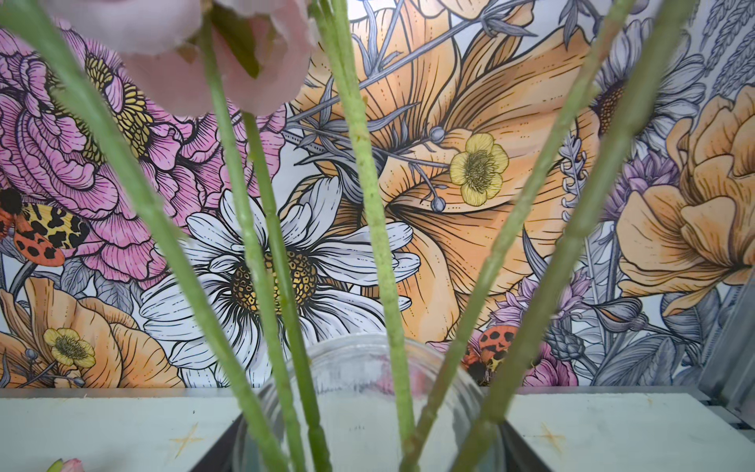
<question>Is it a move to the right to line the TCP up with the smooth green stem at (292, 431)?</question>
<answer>no</answer>
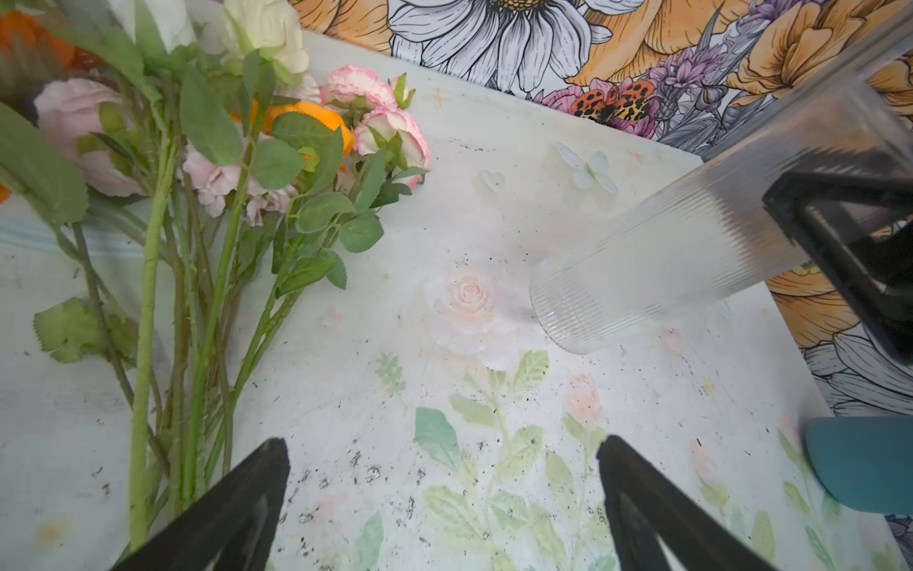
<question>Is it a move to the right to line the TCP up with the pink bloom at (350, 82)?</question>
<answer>no</answer>
